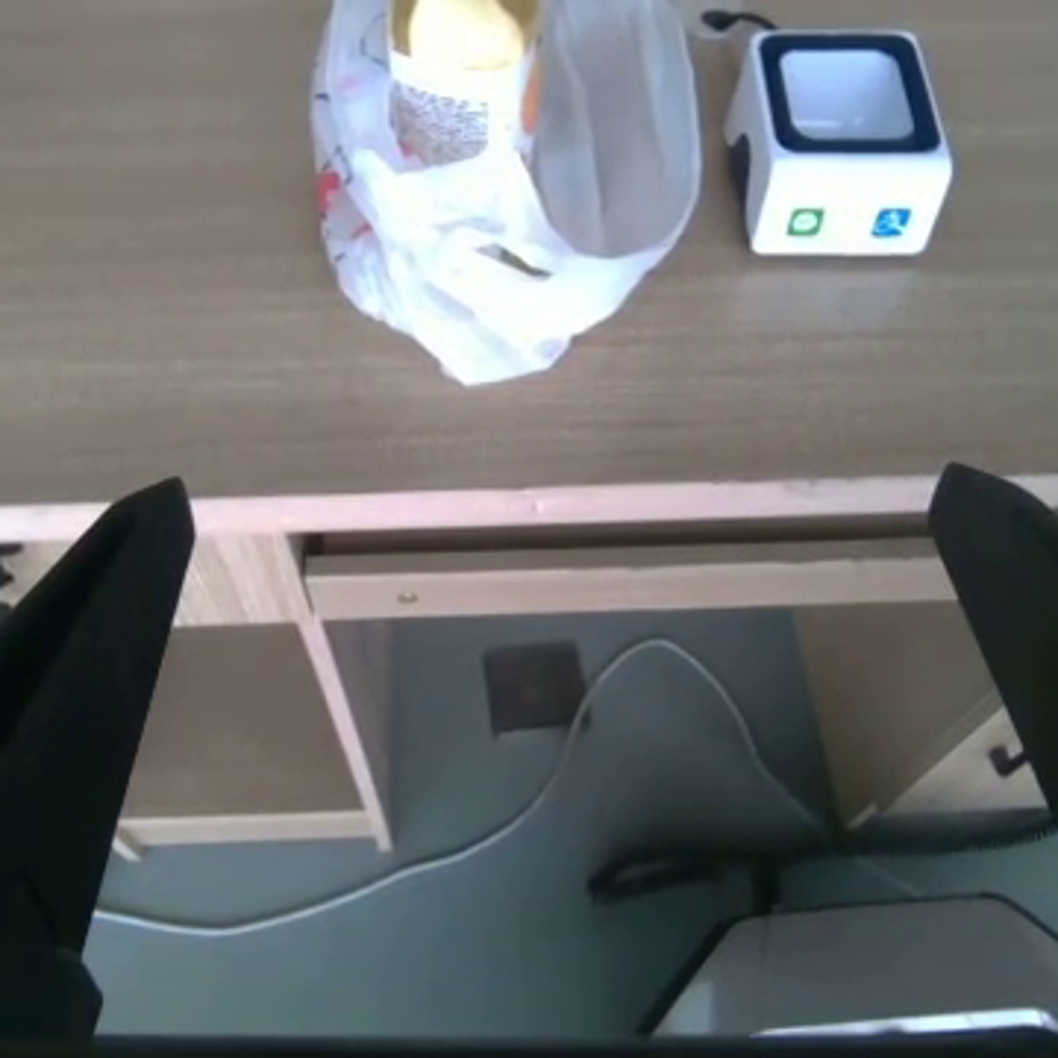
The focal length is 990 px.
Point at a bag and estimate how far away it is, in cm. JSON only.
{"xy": [589, 216], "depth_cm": 50.0}
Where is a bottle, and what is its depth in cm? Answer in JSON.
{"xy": [462, 42], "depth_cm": 40.0}
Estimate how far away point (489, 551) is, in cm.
53.6
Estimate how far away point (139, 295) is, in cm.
50.7
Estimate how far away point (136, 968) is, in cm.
99.3
